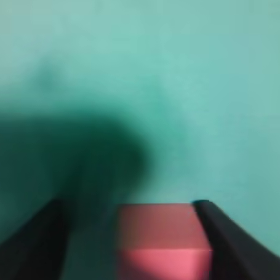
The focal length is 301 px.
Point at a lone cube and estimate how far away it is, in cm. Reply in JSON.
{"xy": [162, 244], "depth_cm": 9.7}
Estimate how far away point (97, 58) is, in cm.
10.6
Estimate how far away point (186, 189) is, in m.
0.12
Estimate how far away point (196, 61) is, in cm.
10.7
